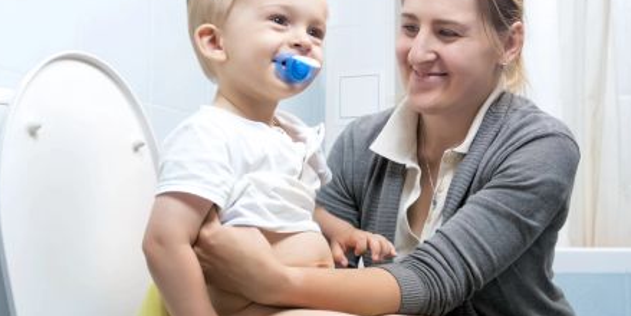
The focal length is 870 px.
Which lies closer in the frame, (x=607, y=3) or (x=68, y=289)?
(x=68, y=289)

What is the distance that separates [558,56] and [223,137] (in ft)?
3.28

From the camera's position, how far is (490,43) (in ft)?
3.58

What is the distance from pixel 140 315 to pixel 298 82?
0.30 meters

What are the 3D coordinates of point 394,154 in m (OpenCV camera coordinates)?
(0.10, 0.00, 1.14)

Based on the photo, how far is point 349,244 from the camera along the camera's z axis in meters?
1.07

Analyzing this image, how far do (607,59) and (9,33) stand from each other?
1.12m

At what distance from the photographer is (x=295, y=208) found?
3.10 ft

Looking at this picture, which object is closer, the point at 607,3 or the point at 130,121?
the point at 130,121

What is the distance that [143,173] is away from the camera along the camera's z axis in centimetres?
114

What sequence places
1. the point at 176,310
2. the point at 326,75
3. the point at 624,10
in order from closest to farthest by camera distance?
the point at 176,310 → the point at 624,10 → the point at 326,75

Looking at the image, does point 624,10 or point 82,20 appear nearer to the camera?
point 82,20

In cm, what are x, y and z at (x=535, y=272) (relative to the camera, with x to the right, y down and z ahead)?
(26, 14, 103)

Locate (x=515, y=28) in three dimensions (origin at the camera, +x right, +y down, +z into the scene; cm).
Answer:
(26, -17, 111)

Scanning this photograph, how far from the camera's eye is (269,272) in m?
0.83

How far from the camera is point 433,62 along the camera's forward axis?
3.57 ft

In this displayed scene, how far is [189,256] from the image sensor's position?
0.84 meters

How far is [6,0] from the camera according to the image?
45.5 inches

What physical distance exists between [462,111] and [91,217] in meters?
0.48

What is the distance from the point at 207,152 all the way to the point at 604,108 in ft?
3.51

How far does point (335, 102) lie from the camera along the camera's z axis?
2.00 meters

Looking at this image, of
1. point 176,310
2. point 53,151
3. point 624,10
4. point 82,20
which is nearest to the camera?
point 176,310

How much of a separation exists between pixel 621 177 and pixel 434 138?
65cm
